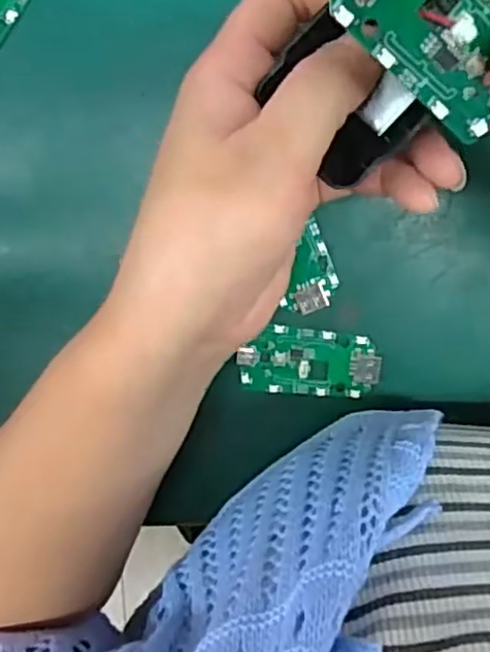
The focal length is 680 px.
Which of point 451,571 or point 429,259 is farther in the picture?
point 429,259

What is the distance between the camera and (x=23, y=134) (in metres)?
0.305

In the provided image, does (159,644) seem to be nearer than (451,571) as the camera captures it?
No

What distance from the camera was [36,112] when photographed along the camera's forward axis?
302 mm

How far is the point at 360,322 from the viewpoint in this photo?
0.306 metres

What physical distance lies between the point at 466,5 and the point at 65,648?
9.71 inches

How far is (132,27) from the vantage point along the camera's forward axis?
298mm

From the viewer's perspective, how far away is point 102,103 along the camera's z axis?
0.998ft

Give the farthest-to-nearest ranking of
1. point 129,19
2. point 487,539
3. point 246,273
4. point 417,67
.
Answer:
point 129,19
point 487,539
point 246,273
point 417,67

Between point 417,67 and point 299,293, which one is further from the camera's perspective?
point 299,293

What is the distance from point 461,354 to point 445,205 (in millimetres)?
68

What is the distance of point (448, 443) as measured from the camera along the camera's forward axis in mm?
253

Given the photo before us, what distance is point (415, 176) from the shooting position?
0.687 feet

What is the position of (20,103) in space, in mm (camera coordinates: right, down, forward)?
(-100, -100, 302)

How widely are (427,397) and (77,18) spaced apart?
0.758 feet

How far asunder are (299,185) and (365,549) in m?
0.104

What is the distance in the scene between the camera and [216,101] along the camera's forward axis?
0.189m

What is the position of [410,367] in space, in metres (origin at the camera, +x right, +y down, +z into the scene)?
(0.075, 0.018, 0.307)

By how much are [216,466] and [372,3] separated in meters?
0.219

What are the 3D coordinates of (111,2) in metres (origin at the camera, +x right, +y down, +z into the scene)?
(-0.059, -0.145, 0.295)

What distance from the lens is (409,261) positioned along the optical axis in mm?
299

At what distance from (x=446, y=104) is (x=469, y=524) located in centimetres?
13.1

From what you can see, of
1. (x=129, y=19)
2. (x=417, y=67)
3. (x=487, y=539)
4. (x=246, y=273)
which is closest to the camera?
(x=417, y=67)
